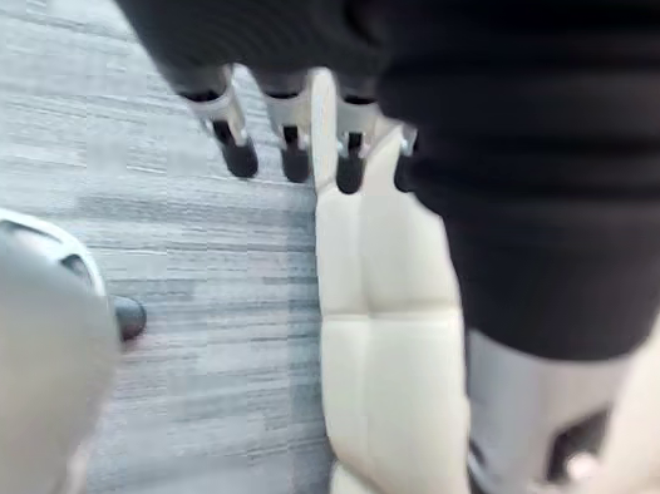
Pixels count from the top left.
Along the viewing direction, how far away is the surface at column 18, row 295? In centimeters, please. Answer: 15.8
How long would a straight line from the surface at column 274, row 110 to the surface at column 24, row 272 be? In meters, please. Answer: 0.132
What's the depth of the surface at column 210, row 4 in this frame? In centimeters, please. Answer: 6.0
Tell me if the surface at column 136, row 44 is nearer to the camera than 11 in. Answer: No.
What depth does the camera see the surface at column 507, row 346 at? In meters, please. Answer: 0.071
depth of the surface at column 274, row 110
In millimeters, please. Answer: 129
